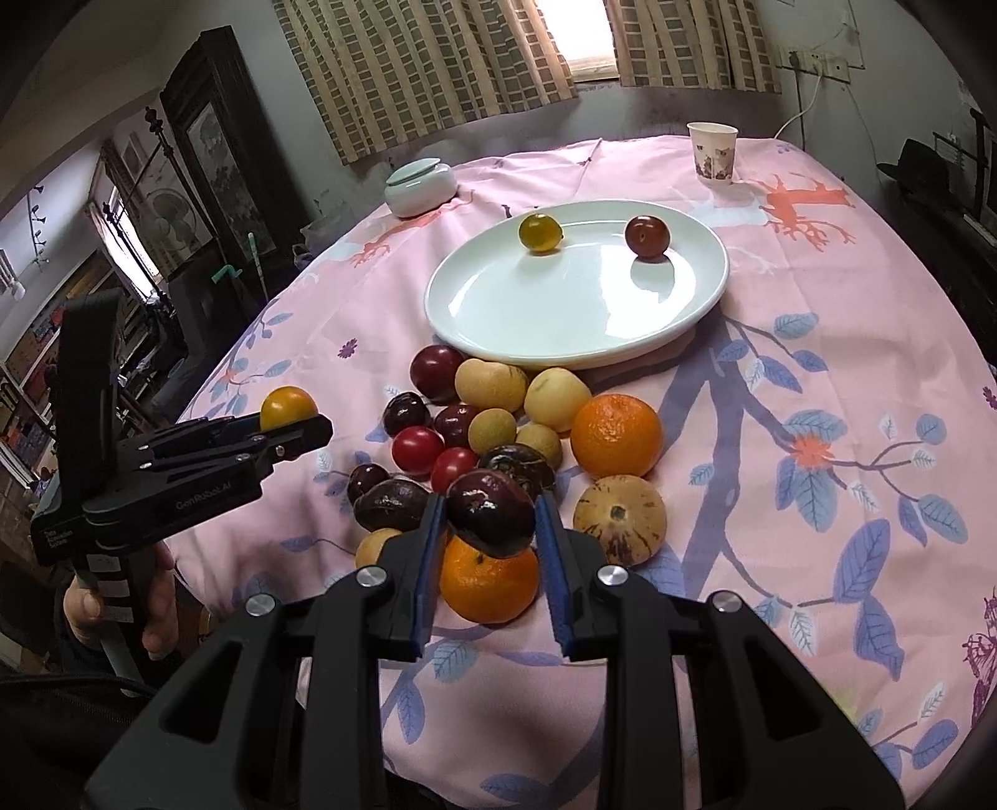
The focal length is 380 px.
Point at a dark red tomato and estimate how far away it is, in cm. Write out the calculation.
Pixel: (417, 448)
Opposite edges: (403, 470), (428, 428)
Span in the image = √((428 - 403)² + (470 - 428)²) = 49 px
True span ≈ 3.0 cm
Depth = focal length · true span / span in the image = 380 · 3.0 / 49 = 23.3 cm
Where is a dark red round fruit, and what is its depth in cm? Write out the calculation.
Pixel: (434, 367)
Opposite edges: (429, 399), (440, 345)
Span in the image = √((440 - 429)² + (399 - 345)²) = 55 px
True span ≈ 3.8 cm
Depth = focal length · true span / span in the image = 380 · 3.8 / 55 = 26.3 cm
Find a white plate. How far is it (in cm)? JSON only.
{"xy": [586, 304], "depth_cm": 29.1}
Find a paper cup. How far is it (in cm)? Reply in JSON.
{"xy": [715, 141], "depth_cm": 34.4}
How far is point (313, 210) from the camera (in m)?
1.54
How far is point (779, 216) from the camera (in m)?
0.29
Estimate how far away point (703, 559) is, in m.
0.15
